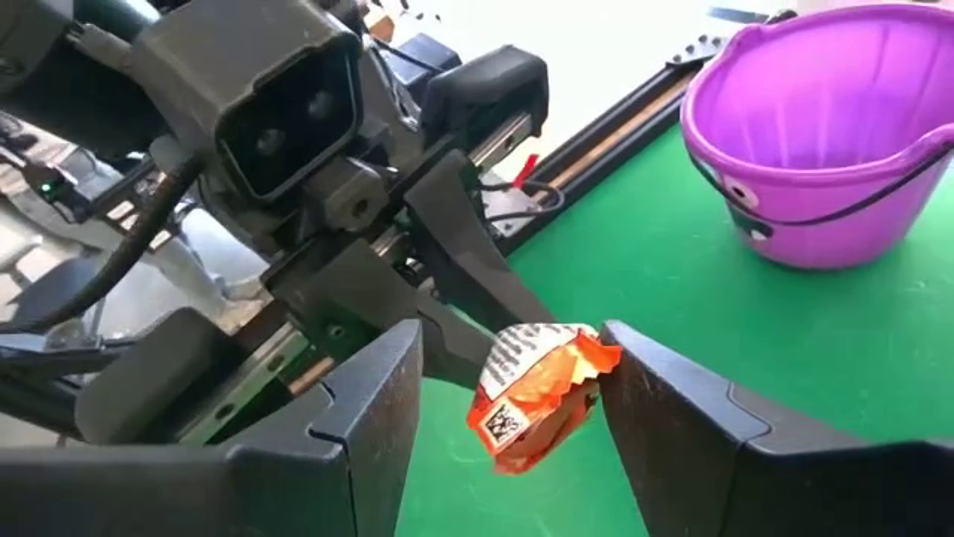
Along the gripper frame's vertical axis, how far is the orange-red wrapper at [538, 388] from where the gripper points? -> 0.1 in down relative to the gripper axis.
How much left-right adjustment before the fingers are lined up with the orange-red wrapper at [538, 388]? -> Just about 0.1 in right.
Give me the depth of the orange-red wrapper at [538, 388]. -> It's 3.9 in away.
